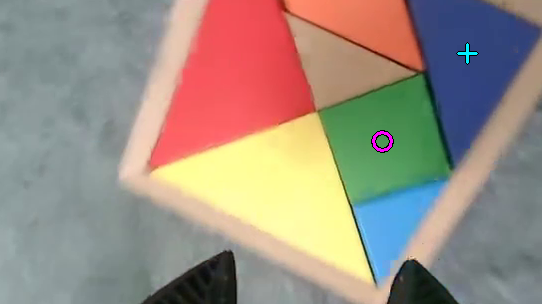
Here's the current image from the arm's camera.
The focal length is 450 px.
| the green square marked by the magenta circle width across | 39 mm |
